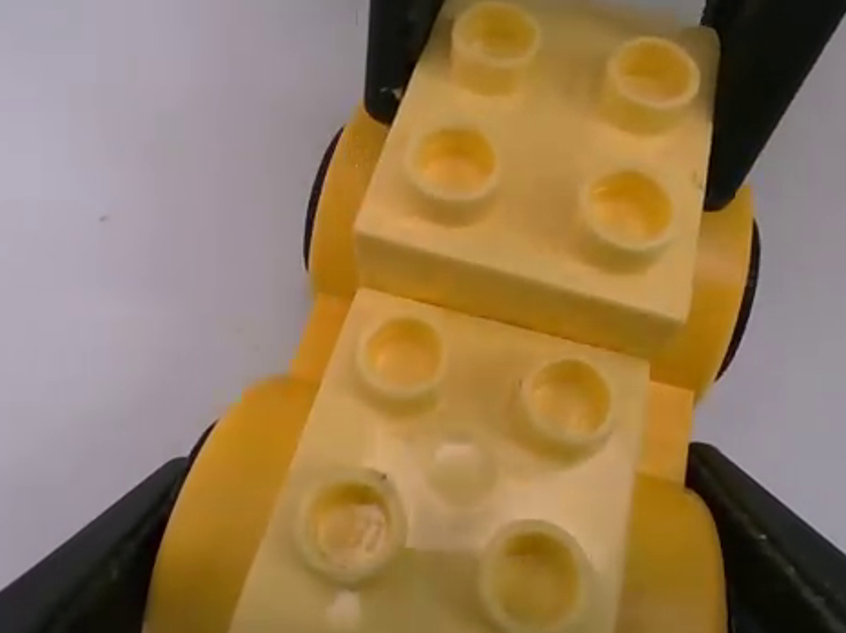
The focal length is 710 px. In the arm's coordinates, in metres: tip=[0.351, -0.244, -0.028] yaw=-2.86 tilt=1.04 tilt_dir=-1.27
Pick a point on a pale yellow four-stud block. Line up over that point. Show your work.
Pale yellow four-stud block: at (469, 492)
Spot straight below the gripper: (434, 492)
Offset right in the picture ≈ 0.005 m
Offset up in the picture ≈ -0.009 m
Picture right, in the arm's axes = (cos(yaw), sin(yaw)) = (cos(-2.86), sin(-2.86)) = (-0.961, -0.278)
Picture up, in the arm's axes = (-sin(yaw), cos(yaw)) = (0.278, -0.961)
Move = offset right × picture right + offset up × picture up = 0.005 × (-0.961, -0.278) + (-0.009) × (0.278, -0.961) = (-0.007, 0.007) m
New position = tip + move = (0.351, -0.244) + (-0.007, 0.007) = (0.344, -0.237) m
Distance to move = √((-0.007)² + 0.007²) = 0.010 m
Lined up already (within 0.02 m)? 0.010 < 0.02, so yes
